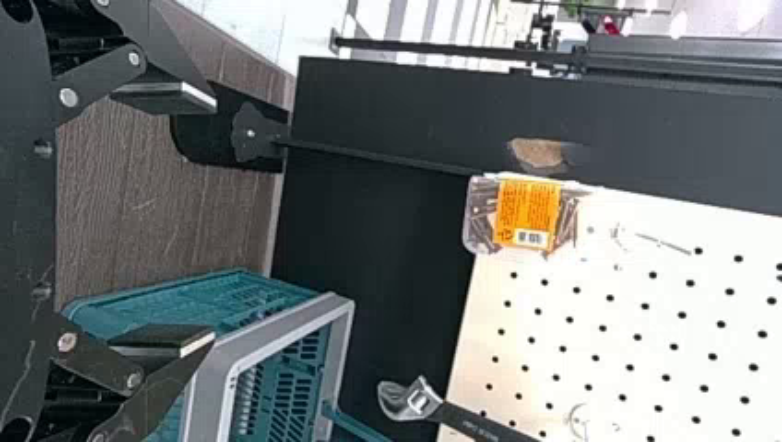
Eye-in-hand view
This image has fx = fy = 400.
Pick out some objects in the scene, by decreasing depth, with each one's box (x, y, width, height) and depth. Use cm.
- teal plastic crate: [63, 269, 267, 173]; 45.8 cm
- white pegboard: [448, 190, 334, 252]; 35.3 cm
- adjustable wrench: [378, 376, 161, 66]; 33.6 cm

